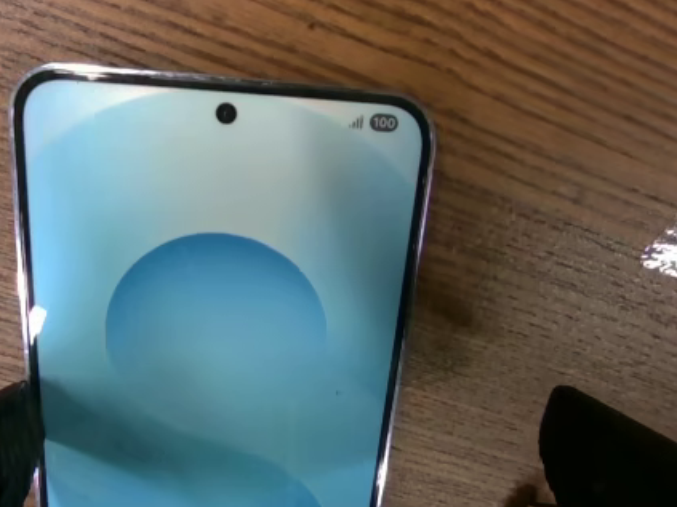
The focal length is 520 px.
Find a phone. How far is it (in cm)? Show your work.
Pixel: (223, 194)
Endpoints: (20, 289), (412, 289)
Size in pixels = 412 − 20 = 392 px
True size ≈ 7.4 cm
Depth = focal length × true size / size in pixels = 520 × 7.4 / 392 = 9.8 cm
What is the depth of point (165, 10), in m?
0.088
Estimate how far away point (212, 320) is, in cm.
9.8
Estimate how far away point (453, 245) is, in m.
0.103
